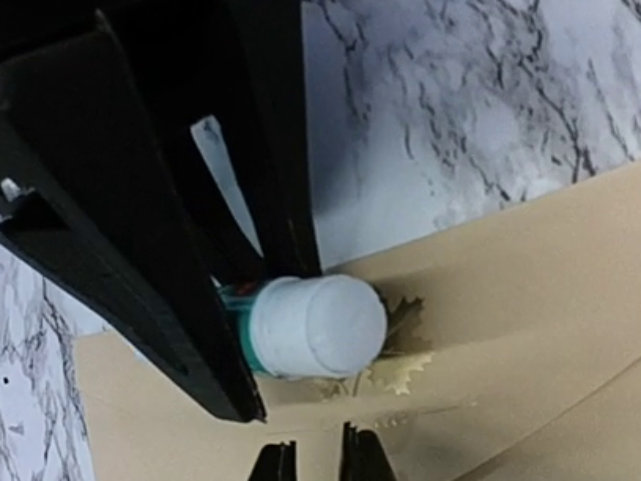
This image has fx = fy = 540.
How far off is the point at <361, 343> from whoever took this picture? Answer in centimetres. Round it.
9 cm

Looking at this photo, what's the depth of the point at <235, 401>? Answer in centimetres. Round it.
10 cm

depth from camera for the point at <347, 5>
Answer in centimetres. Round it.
14 cm

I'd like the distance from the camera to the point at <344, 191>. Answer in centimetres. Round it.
13 cm

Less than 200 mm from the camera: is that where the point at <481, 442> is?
yep

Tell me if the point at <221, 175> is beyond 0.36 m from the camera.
nope

